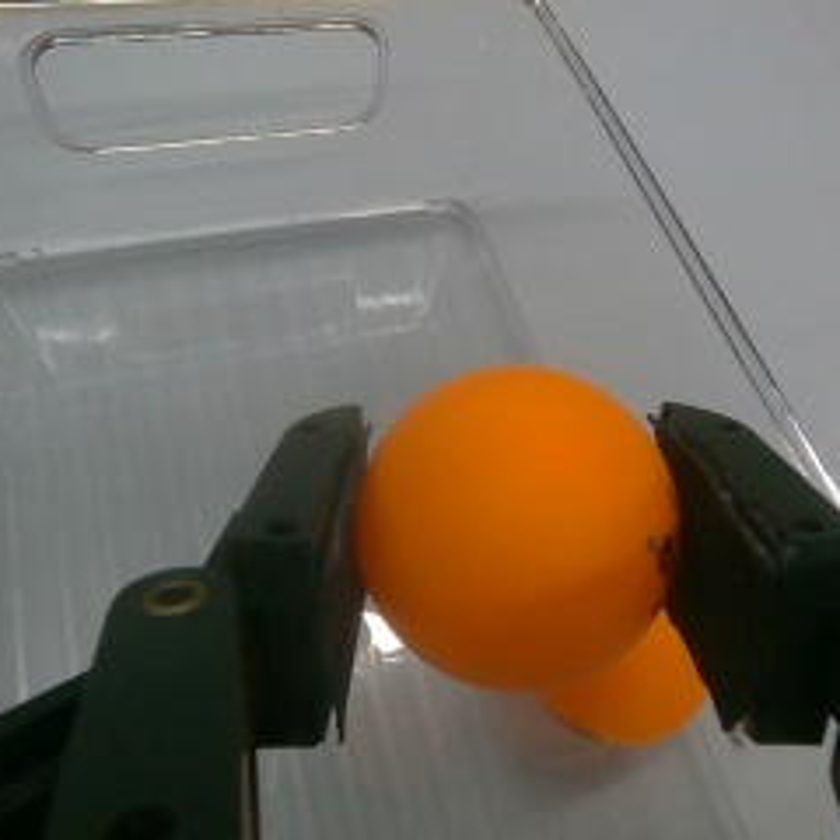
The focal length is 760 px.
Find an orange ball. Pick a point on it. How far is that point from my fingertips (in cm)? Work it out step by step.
Where the fingertips would meet: at (502, 470), depth ≈ 11.4 cm
Orange ball: at (512, 526), depth ≈ 7.9 cm
Forward = object depth - fingertip depth = 7.9 - 11.4 = -3.5 cm
Right of the fingertips ≈ -0.2 cm
Down from the fingertips ≈ 0.4 cm
Total distance = sqrt(forward^2 + right^2 + down^2) = sqrt((-3.5)^2 + (-0.2)^2 + 0.4^2) = 3.5 cm
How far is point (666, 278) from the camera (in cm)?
25.4
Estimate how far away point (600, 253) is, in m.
0.254
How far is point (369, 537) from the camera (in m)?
0.088
